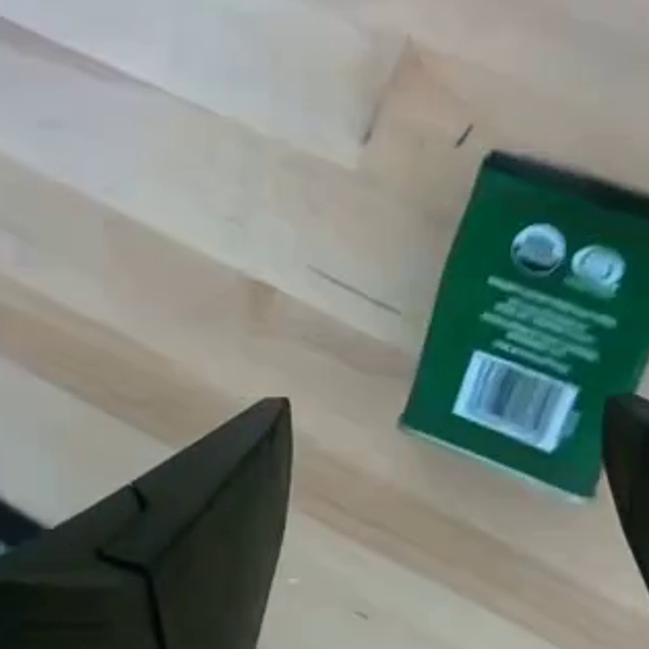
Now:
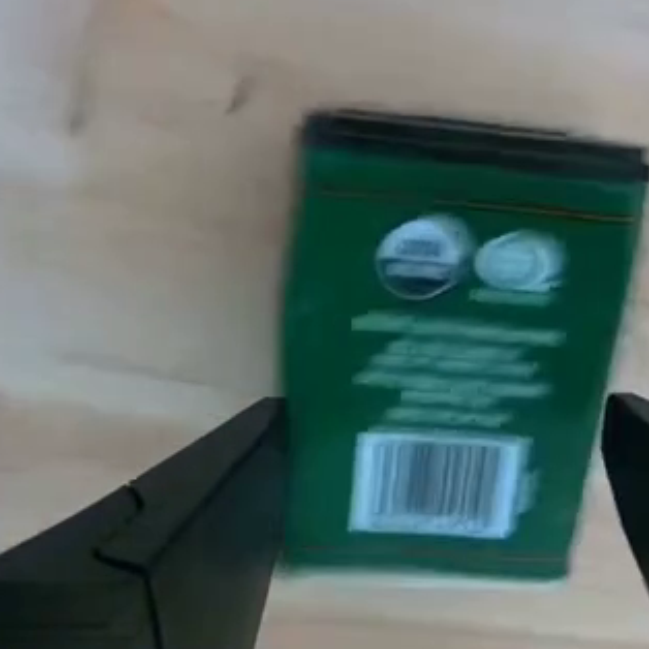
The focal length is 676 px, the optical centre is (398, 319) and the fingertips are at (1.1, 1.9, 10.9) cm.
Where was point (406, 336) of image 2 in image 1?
[518, 296]
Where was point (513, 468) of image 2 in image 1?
[566, 404]
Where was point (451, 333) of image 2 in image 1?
[545, 302]
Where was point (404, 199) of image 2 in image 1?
[536, 210]
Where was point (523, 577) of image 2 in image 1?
[559, 487]
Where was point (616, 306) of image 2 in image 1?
out of view
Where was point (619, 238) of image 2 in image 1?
out of view
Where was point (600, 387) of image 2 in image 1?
[638, 367]
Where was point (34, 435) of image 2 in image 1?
[287, 321]
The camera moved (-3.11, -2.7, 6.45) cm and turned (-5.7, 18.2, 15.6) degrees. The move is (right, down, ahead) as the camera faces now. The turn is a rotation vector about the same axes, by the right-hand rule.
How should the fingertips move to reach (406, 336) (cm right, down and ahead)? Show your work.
Same point in image 1: (518, 296)
Lens distortion: small
With the camera's turn undone = (518, 296) rotated by (5.7, -18.2, -15.6) degrees = (284, 226)
Shift in x = 284 - 406 = -122 px
Pixels from centre = 284 - 398 = -114 px
Depth = (focal length * move right - pixels from centre * move ahead) / shift = (676 * (-3.11) - (-114) * 6.45) / (-122) = (-2102.36 - (-735.3)) / (-122) = -1367.06 / (-122) = 11.2 cm
Right of the camera = (x - centre x) * depth / focal length = (406 - 398) * 11.2 / 676 = 0.1 cm
Down from the camera = (y - centre y) * depth / focal length = (336 - 319) * 11.2 / 676 = 0.3 cm
Offset = (right, down, depth) - fingertips = (0.1, 0.3, 11.2) - (1.1, 1.9, 10.9) = (-1.0, -1.6, 0.3) cm
If I closed now, would that point be between the fingertips? maybe
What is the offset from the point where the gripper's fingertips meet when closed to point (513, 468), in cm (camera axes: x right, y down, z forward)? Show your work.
Same point in image 1: (566, 404)
Lens distortion: small
With the camera's turn undone = (566, 404) rotated by (5.7, -18.2, -15.6) degrees = (357, 317)
Shift in x = 357 - 513 = -156 px
Pixels from centre = 357 - 398 = -41 px
Depth = (focal length * move right - pixels from centre * move ahead) / shift = (676 * (-3.11) - (-41) * 6.45) / (-156) = (-2102.36 - (-264.45)) / (-156) = -1837.91 / (-156) = 11.8 cm
Right of the camera = (x - centre x) * depth / focal length = (513 - 398) * 11.8 / 676 = 2.0 cm
Down from the camera = (y - centre y) * depth / focal length = (468 - 319) * 11.8 / 676 = 2.6 cm
Offset = (right, down, depth) - fingertips = (2.0, 2.6, 11.8) - (1.1, 1.9, 10.9) = (0.9, 0.7, 0.9) cm
If I closed now, would that point be between the fingertips? maybe
